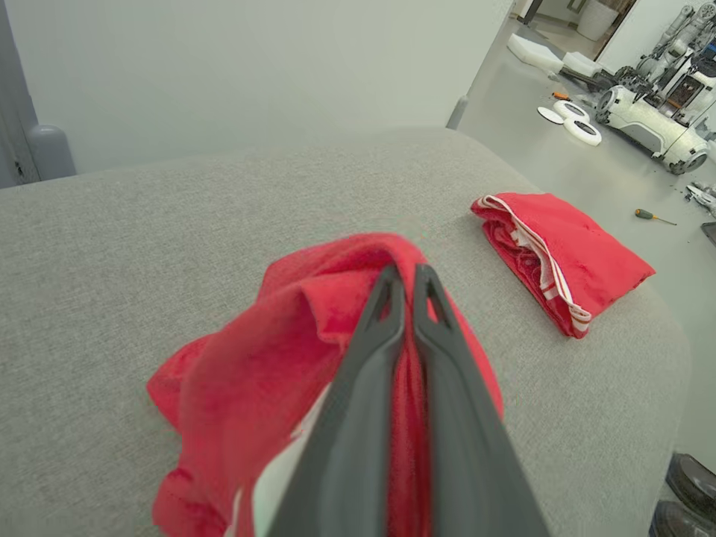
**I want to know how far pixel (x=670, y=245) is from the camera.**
134.7 centimetres

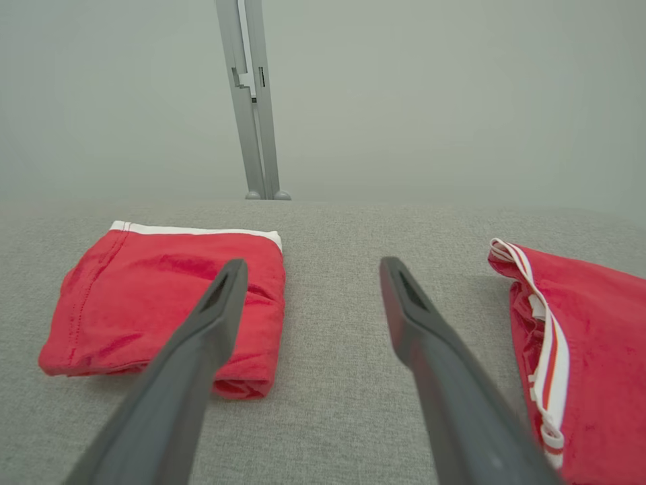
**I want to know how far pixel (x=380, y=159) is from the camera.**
71.5 centimetres

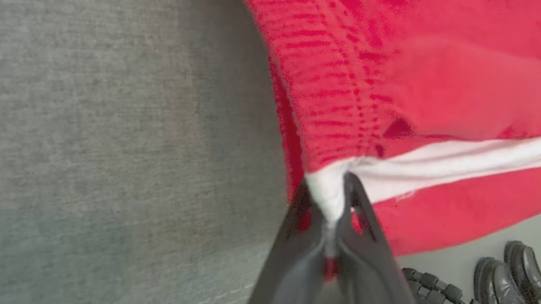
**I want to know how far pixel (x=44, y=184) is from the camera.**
11.6 centimetres

